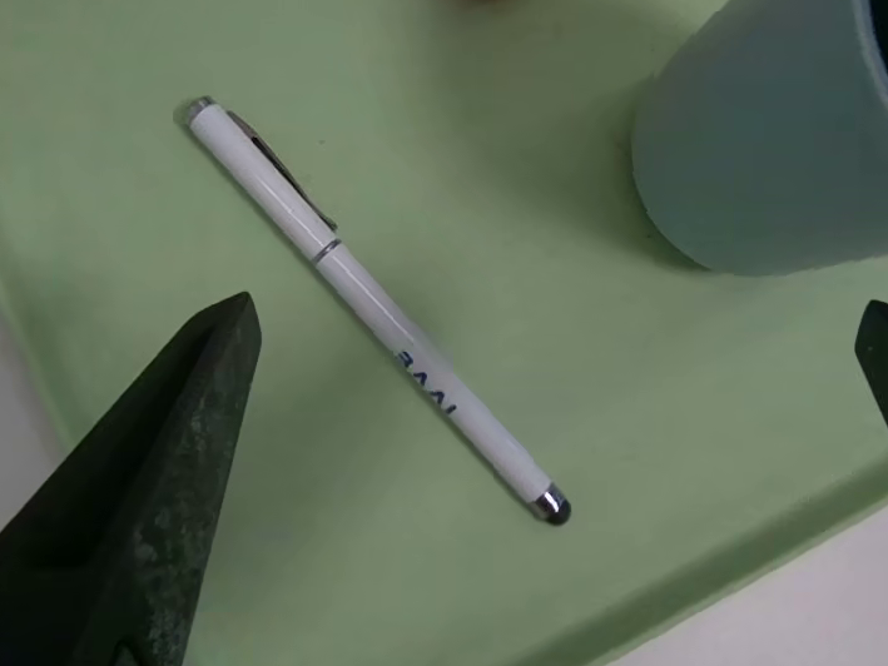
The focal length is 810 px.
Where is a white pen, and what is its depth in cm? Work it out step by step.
Location: (375, 304)
Endpoints: (194, 101), (567, 519)
Size in pixels = √((567 - 194)² + (519 - 101)²) = 560 px
Real size ≈ 14.0 cm
Depth = focal length × real size / size in pixels = 810 × 14.0 / 560 = 20.2 cm
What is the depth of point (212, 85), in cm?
20.2
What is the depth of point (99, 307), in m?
0.193
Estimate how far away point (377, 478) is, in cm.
20.5
